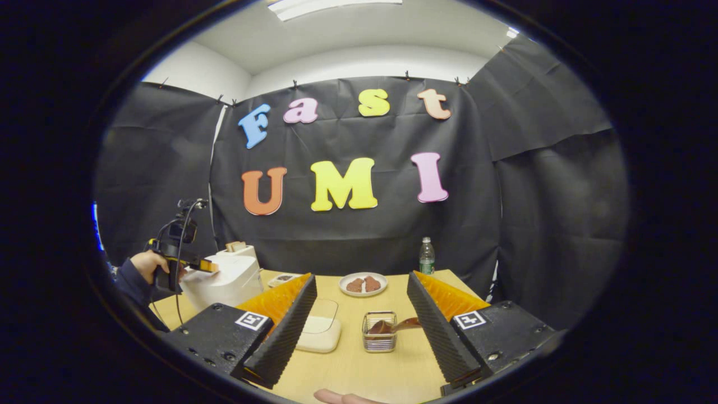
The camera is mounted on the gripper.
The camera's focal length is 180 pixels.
Compare the depth of the rice container at column 320, row 331 and the surface at column 392, row 186; which is closer to the camera?
Answer: rice container at column 320, row 331
Compare the depth of the surface at column 238, row 286 and the surface at column 321, row 84; which is closer to the camera?
Answer: surface at column 238, row 286
Compare the depth of the surface at column 344, row 300 and the surface at column 305, row 101; which is closer to the camera?
Answer: surface at column 344, row 300
how far the rice container at column 320, row 331 from the surface at column 344, row 300
Use centimetres.
Answer: 22.5
